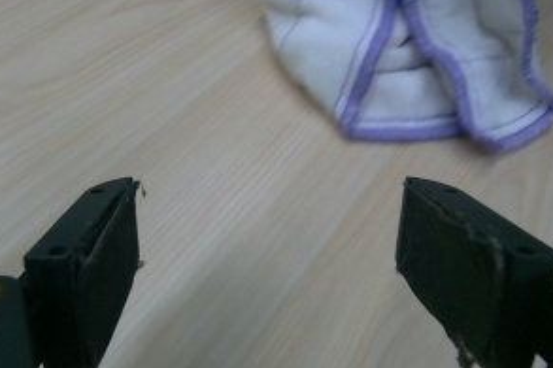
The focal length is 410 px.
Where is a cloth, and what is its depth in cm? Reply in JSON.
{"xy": [419, 40], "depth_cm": 18.0}
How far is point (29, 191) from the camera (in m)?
0.148
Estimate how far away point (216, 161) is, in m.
0.164
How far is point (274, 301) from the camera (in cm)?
13.6
